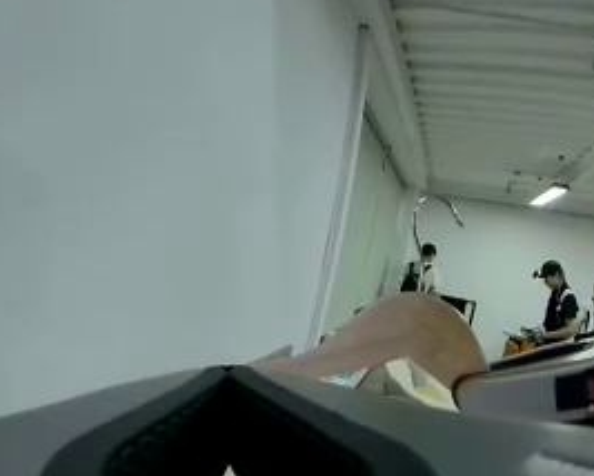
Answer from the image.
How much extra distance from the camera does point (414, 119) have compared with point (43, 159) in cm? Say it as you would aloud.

two hundred seventy-eight centimetres

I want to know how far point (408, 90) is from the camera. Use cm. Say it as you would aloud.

two hundred sixty-one centimetres

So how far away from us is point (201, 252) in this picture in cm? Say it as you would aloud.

eighty-one centimetres

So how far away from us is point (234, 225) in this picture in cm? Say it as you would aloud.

ninety-two centimetres

